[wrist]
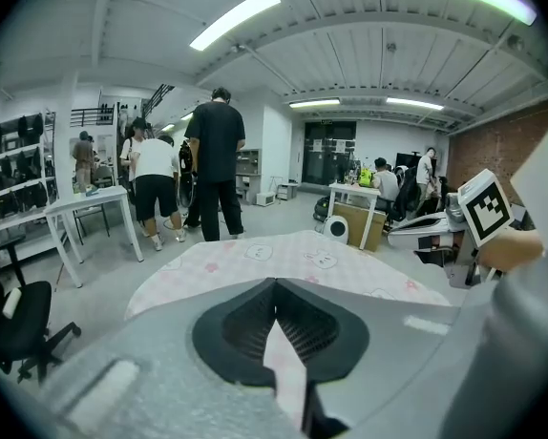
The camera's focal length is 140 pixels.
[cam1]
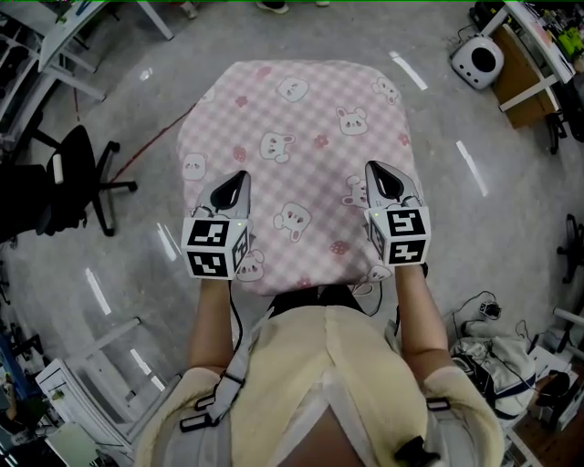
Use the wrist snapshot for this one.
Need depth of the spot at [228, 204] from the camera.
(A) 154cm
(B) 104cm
(A)
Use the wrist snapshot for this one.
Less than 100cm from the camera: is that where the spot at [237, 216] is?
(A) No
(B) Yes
(A)
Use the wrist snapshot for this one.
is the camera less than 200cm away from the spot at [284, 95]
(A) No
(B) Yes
(A)
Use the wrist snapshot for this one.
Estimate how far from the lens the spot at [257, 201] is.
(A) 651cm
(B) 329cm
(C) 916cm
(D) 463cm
(B)
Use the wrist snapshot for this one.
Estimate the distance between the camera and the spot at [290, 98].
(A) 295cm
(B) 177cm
(A)
